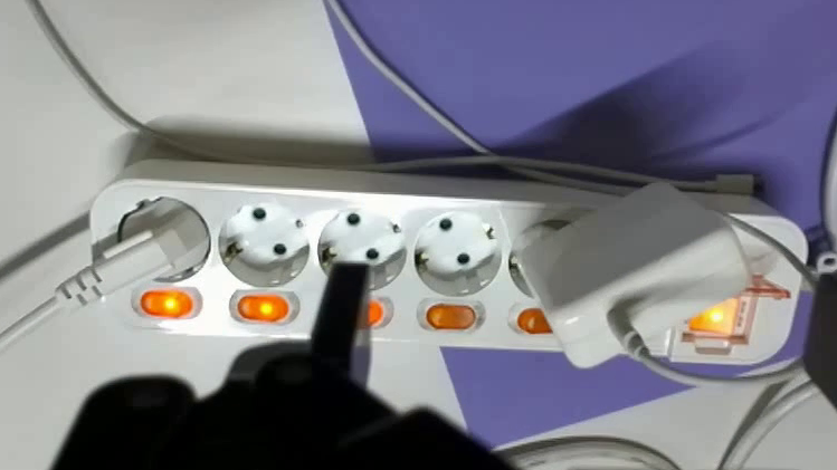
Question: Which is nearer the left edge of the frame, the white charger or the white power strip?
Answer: the white power strip

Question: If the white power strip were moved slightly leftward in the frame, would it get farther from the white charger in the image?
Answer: yes

